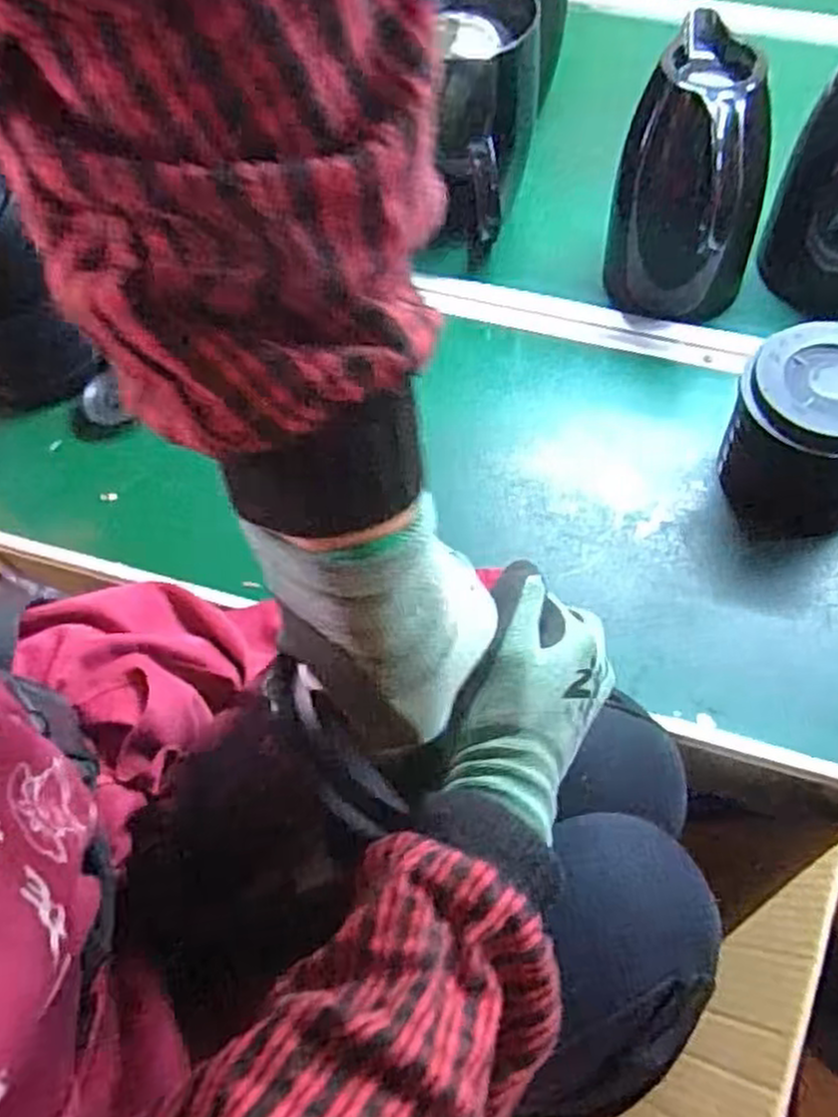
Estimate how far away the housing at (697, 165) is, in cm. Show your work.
Edges: (715, 10), (646, 319)
Actual span ≈ 26.2 cm
Span in the image = √((715 − 646)² + (319 − 10)²) = 317 px
Focal length ≈ 800 px
Distance from the camera = focal length × actual span / span in the image = 800 × 26.2 / 317 = 66.1 cm
